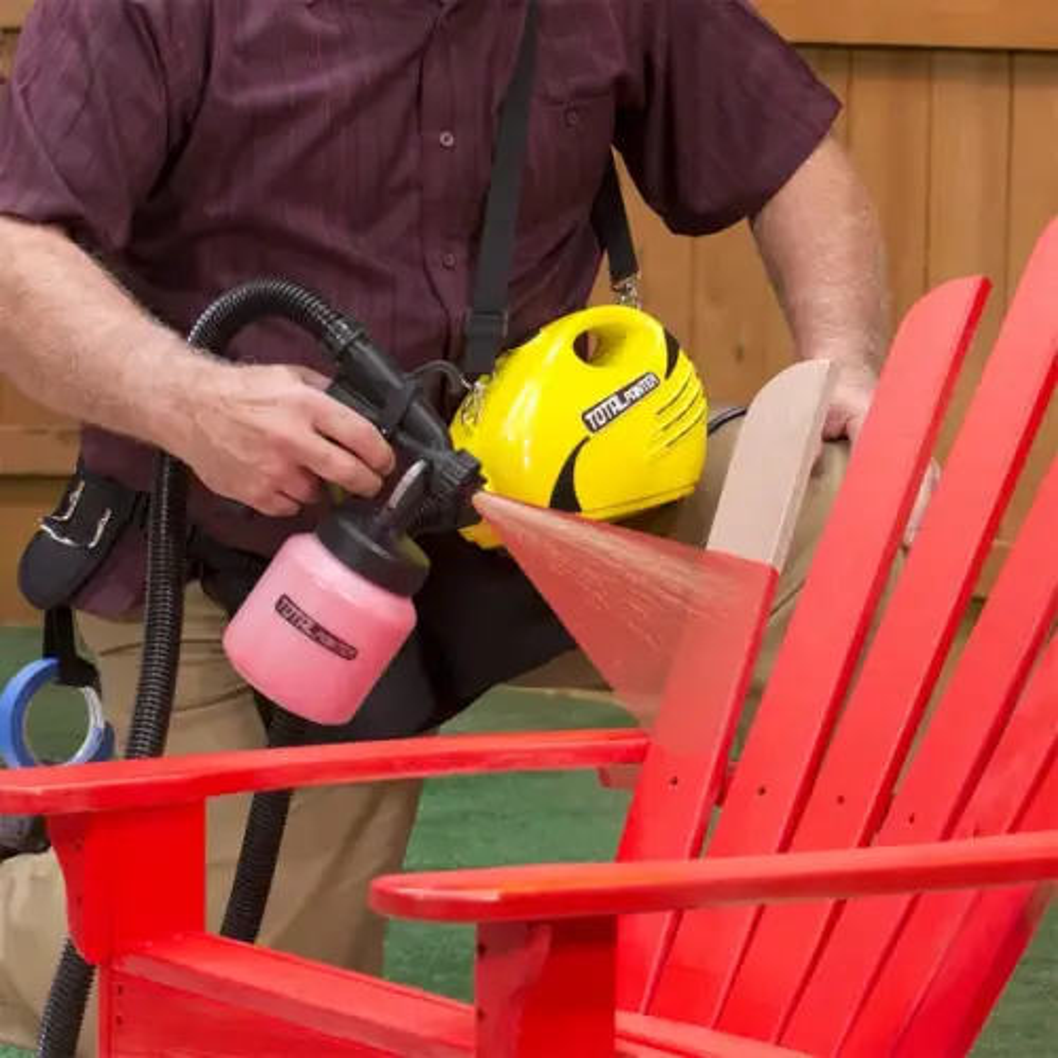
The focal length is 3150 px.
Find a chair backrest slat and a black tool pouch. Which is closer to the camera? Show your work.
Chair backrest slat: pixel (826, 635), depth ≈ 199.5 cm
Black tool pouch: pixel (89, 551), depth ≈ 229.4 cm
Compare the depths: 199.5 < 229.4
Closer to the camera: chair backrest slat
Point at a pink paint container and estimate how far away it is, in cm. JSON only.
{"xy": [329, 616], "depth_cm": 193.3}
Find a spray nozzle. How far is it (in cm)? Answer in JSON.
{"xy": [407, 432], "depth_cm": 193.7}
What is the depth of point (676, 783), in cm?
199.7
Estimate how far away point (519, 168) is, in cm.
226.0
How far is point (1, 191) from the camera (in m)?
2.162
